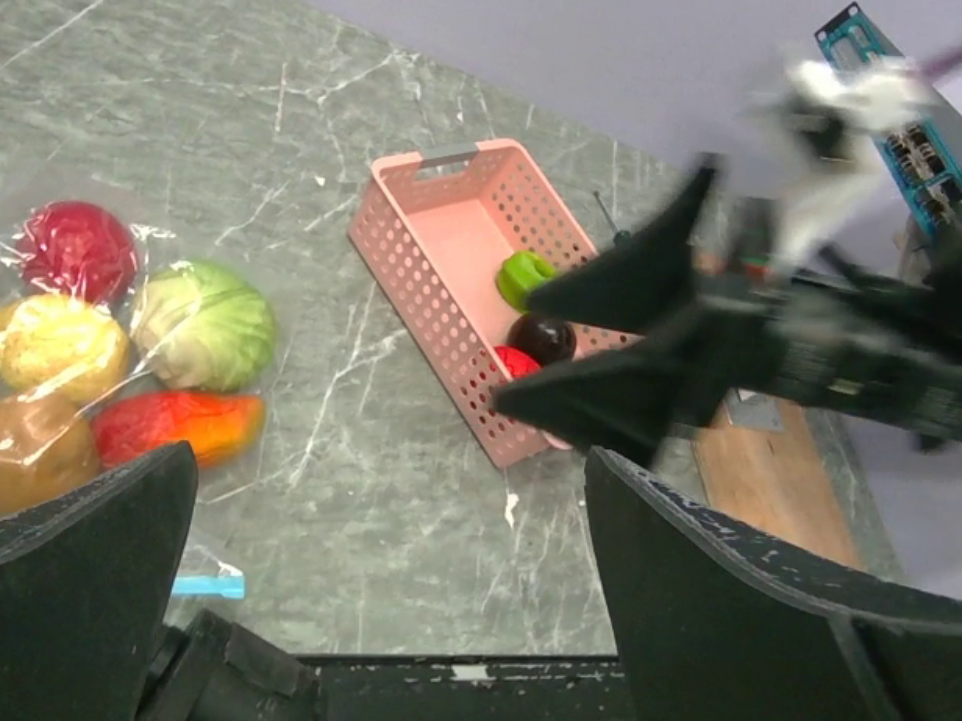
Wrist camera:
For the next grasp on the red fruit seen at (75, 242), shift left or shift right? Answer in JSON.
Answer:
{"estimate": "left"}
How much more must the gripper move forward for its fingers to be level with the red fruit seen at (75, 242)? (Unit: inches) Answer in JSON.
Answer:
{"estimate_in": 10.0}
